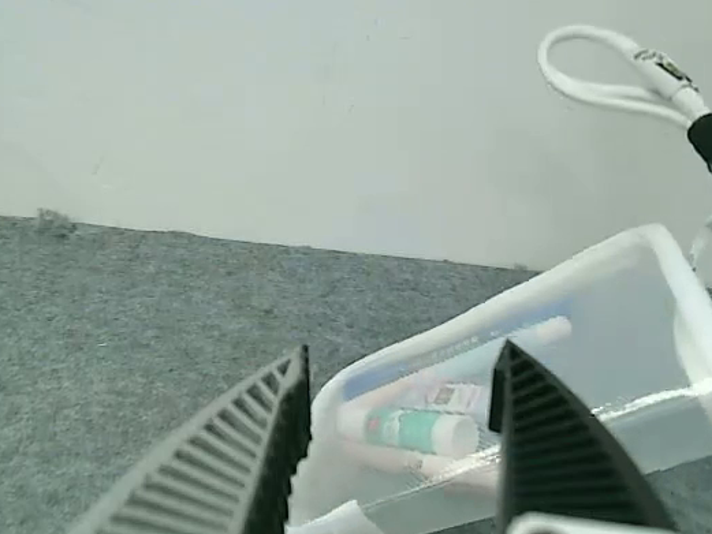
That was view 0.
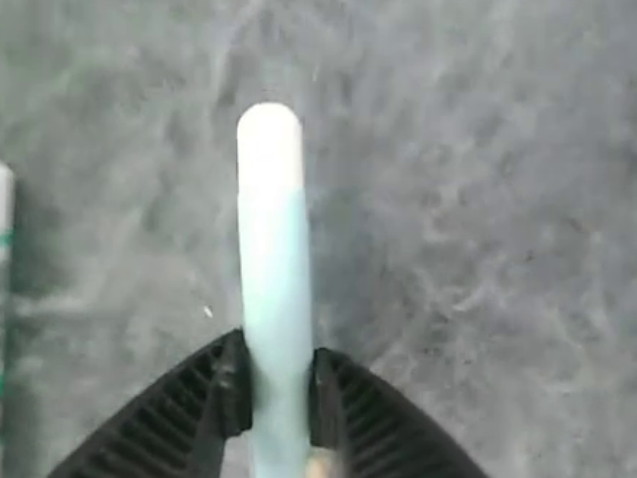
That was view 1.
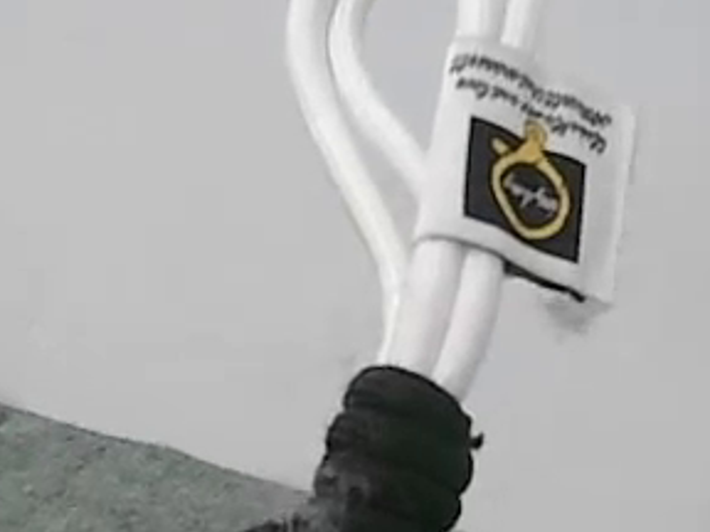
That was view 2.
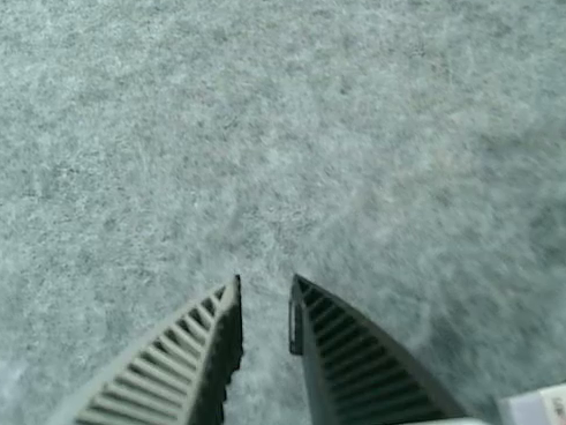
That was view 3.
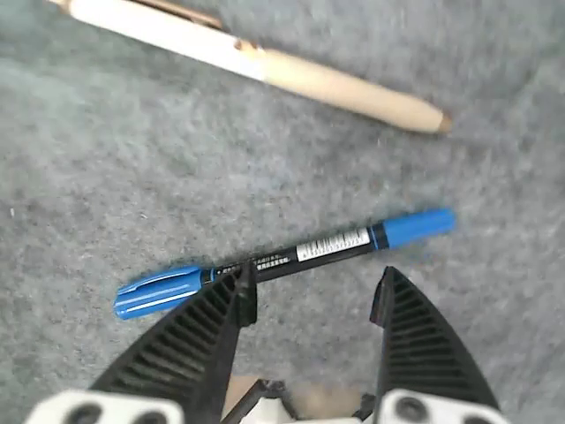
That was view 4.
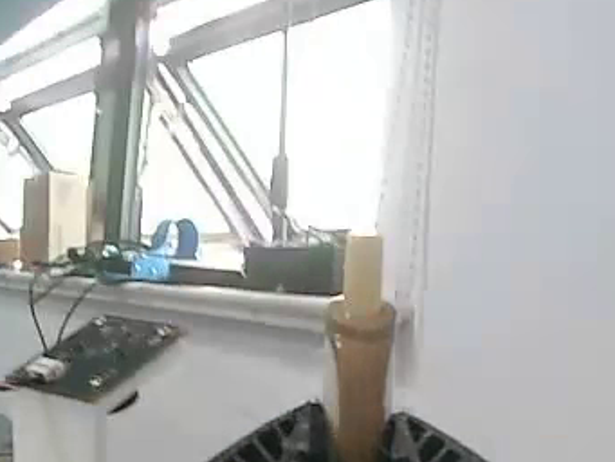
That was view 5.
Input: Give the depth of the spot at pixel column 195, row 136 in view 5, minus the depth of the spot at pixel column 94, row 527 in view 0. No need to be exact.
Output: 1616mm
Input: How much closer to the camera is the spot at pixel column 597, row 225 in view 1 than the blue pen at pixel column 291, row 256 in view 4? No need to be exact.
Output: 23mm
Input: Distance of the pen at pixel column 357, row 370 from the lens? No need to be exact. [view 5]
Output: 115mm
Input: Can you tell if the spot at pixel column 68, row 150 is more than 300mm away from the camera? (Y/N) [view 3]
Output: N
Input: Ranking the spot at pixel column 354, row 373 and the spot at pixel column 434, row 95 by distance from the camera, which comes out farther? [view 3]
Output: The spot at pixel column 434, row 95
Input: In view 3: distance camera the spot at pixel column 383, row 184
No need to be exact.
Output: 182mm
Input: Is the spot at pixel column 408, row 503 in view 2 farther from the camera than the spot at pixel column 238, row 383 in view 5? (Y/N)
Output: N
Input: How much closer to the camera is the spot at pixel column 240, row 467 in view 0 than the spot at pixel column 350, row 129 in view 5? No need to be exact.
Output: 1075mm
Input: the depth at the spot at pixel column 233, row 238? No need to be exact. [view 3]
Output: 182mm
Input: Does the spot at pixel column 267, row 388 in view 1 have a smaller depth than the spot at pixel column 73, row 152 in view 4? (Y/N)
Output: Y
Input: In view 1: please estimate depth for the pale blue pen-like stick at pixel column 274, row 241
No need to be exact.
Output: 116mm
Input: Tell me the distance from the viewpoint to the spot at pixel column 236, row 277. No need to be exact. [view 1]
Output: 139mm
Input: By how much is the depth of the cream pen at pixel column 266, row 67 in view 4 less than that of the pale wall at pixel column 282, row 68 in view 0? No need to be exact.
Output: 343mm
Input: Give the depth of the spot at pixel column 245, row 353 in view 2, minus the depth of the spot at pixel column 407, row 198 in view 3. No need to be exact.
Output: 287mm
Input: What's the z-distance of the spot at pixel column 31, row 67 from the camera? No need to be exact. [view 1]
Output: 133mm
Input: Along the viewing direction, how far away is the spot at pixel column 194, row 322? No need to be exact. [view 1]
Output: 140mm
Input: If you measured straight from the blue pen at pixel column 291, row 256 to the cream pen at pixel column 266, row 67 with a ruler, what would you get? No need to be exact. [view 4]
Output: 73mm
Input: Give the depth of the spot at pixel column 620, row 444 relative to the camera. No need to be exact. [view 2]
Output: 424mm
